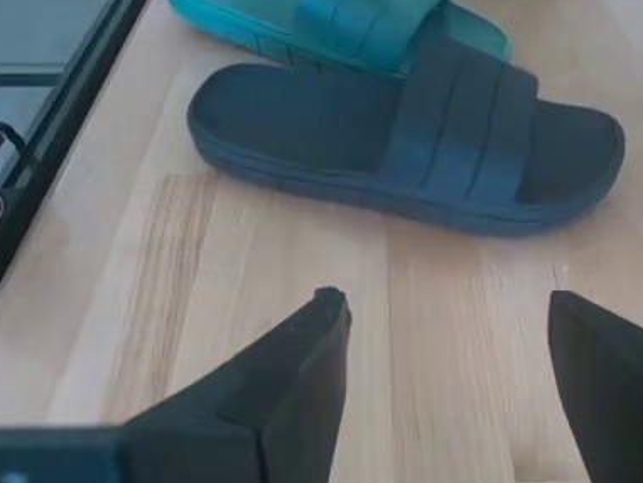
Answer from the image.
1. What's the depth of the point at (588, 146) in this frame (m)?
Somewhere near 0.280 m.
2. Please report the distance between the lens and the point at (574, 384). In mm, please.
Its depth is about 89 mm.
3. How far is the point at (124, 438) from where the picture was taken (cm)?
It's about 3.8 cm away.
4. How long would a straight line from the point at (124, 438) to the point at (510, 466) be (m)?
roughly 0.209 m
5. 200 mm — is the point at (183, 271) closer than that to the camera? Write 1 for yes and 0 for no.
0
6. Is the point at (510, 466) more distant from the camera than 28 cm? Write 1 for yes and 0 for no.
0
